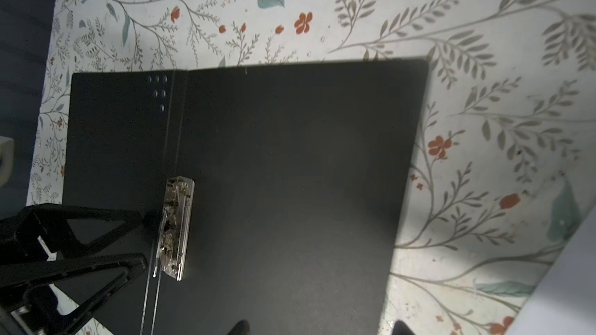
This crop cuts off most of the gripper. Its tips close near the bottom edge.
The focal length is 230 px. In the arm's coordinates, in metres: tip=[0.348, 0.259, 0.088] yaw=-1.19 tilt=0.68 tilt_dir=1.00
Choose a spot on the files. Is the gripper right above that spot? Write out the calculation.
Files: at (594, 304)
Going straight down, the gripper lands at: (364, 284)
Offset right in the image: about 0.116 m
Offset up in the image: about 0.004 m
Image right, in the arm's axes = (cos(yaw), sin(yaw)) = (cos(-1.19), sin(-1.19)) = (0.372, -0.928)
Image up, in the arm's axes = (-sin(yaw), cos(yaw)) = (0.928, 0.372)
Move = offset right * image right + offset up * image up = 0.116 * (0.372, -0.928) + 0.004 * (0.928, 0.372) = (0.047, -0.106) m
New position = tip + move = (0.348, 0.259) + (0.047, -0.106) = (0.395, 0.153) m
Distance to move = sqrt(0.047^2 + (-0.106)^2) = 0.116 m
Lined up (within 0.02 m)? 0.116 >= 0.02, so no
